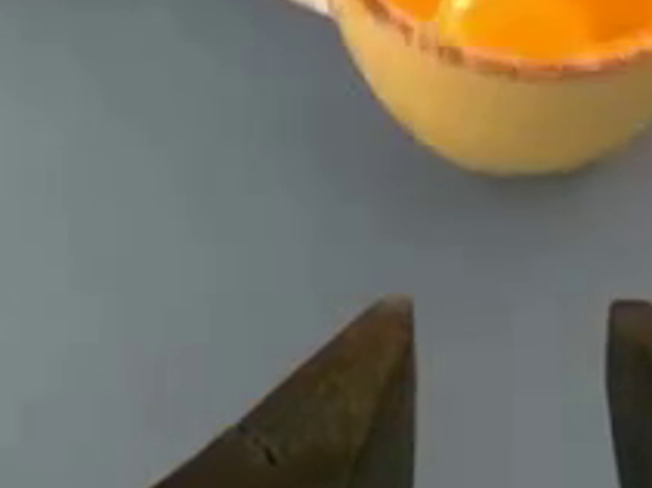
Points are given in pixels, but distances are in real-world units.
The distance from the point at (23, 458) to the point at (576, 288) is 14.7 cm.
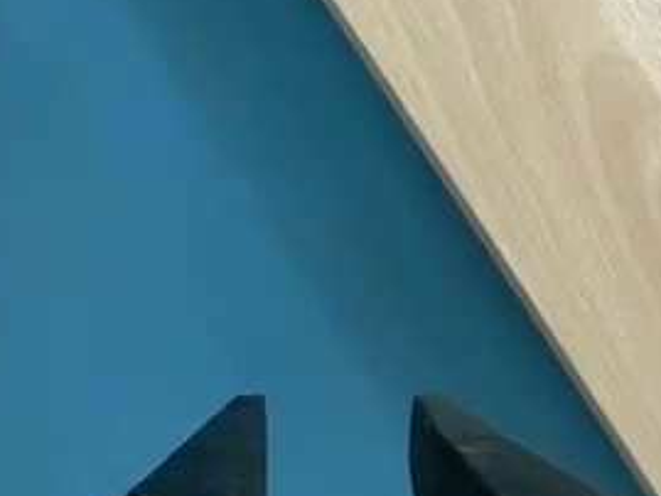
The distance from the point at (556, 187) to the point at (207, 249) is 12.6 cm.
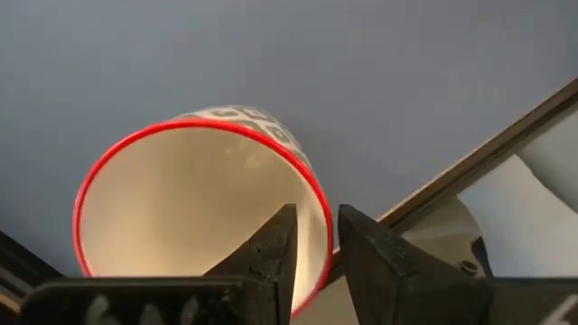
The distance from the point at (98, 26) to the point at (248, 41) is 8.9 cm.
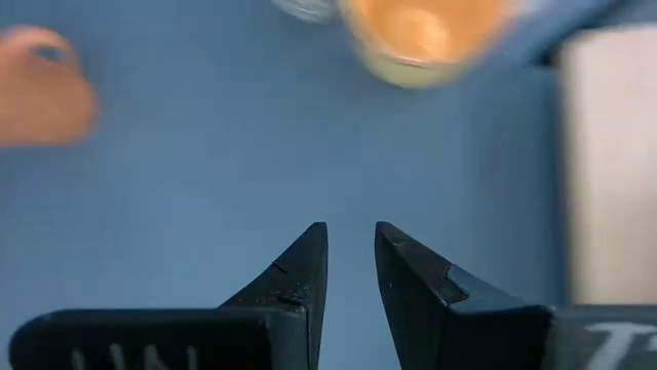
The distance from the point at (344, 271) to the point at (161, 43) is 25.3 cm.
